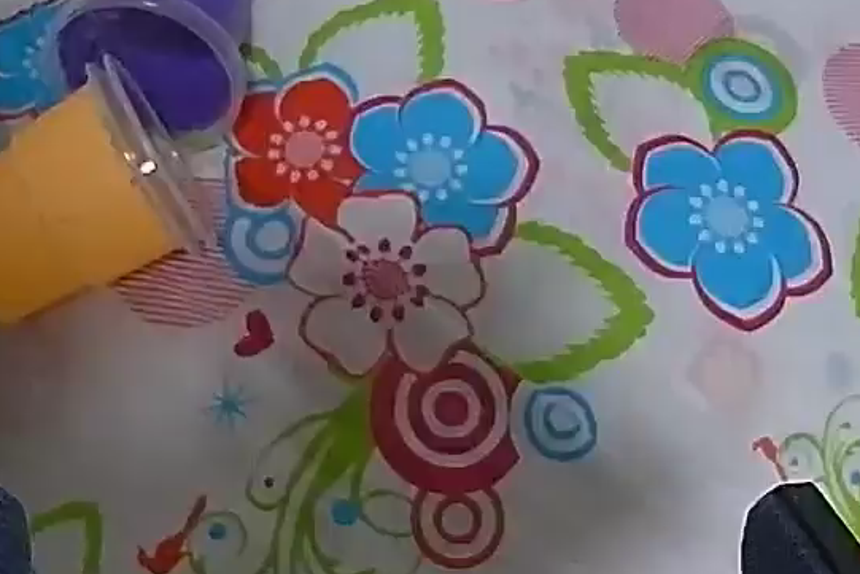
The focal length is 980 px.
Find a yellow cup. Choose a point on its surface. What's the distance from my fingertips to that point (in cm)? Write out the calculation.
Where the fingertips would meet: at (391, 497), depth ≈ 12.9 cm
Yellow cup: at (77, 205), depth ≈ 30.9 cm
Forward = object depth - fingertip depth = 30.9 - 12.9 = 18.0 cm
Right of the fingertips ≈ -10.1 cm
Down from the fingertips ≈ -4.4 cm
Total distance = √(forward² + right² + down²) = √(18.0² + (-10.1)² + (-4.4)²) = 21.1 cm
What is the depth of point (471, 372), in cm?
33.6
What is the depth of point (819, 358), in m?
0.33
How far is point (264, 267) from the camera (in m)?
0.36
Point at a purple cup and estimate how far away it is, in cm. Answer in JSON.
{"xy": [166, 11], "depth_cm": 33.4}
